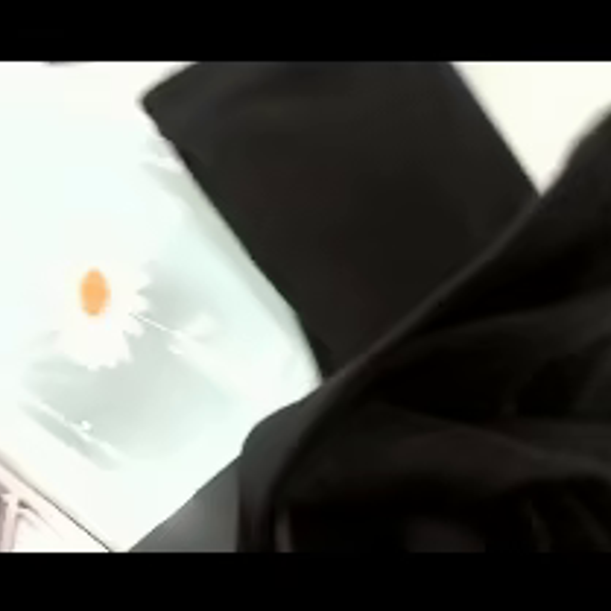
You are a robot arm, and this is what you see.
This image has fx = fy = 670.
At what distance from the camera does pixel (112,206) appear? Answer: 0.521 m from the camera.
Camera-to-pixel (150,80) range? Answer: Depth: 0.502 m.
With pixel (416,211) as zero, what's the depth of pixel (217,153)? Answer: Something like 0.074 m.
